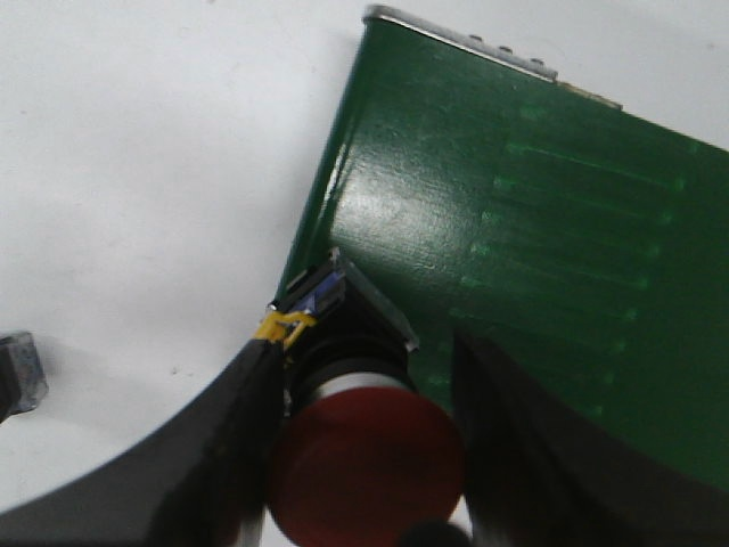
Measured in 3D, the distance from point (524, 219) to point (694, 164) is 7.6 centimeters.
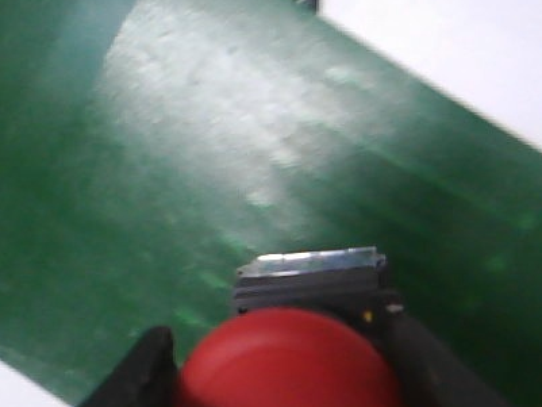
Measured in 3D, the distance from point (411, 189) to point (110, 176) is 9.2 centimeters.
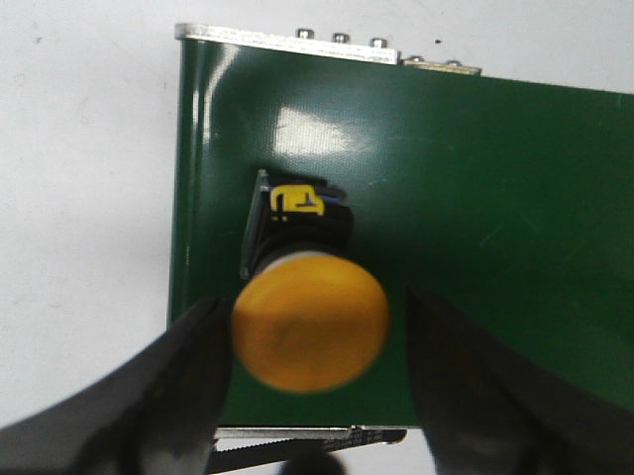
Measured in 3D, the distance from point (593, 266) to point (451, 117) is 9.1 centimeters.
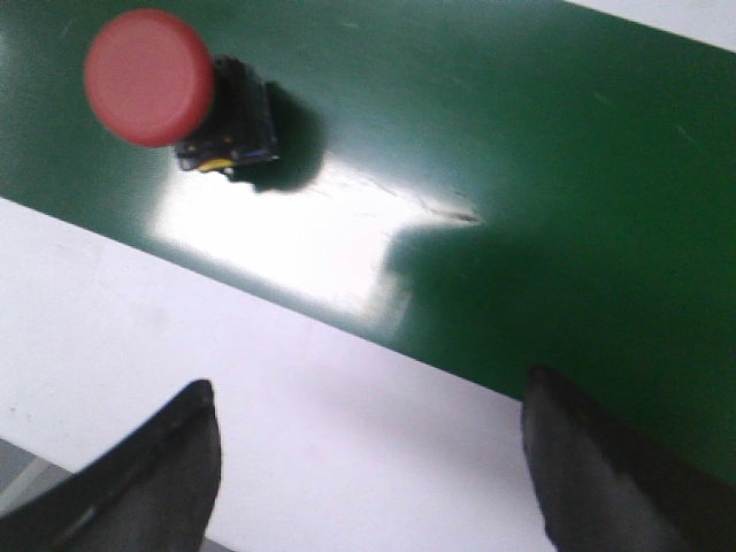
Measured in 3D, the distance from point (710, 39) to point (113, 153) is 27.1 centimeters.
